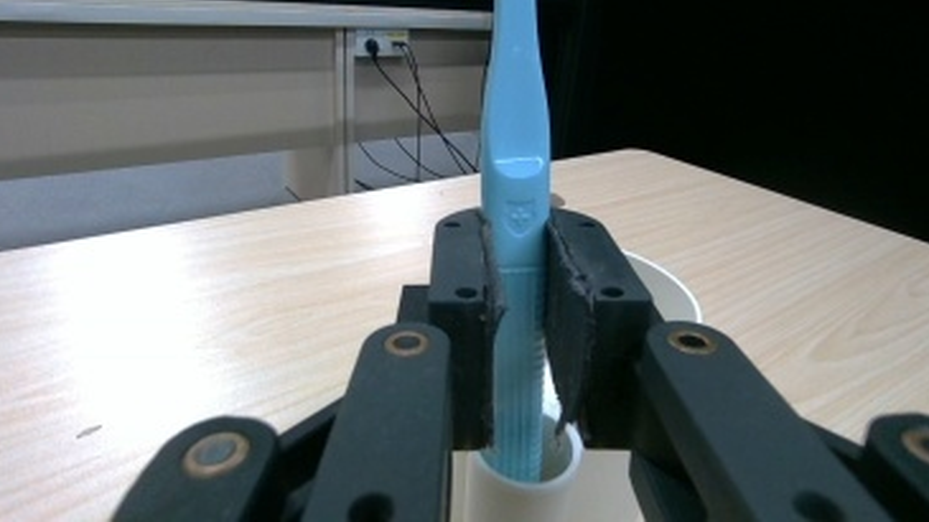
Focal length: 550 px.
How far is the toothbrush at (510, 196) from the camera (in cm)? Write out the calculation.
True size: about 1.2 cm
Edges: (482, 196), (548, 196)
Size in the image = 548 - 482 = 66 px
Depth = focal length * true size / size in the image = 550 * 1.2 / 66 = 10.0 cm
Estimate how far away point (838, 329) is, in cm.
34.9
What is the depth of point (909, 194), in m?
0.886
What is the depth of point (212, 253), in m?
0.380
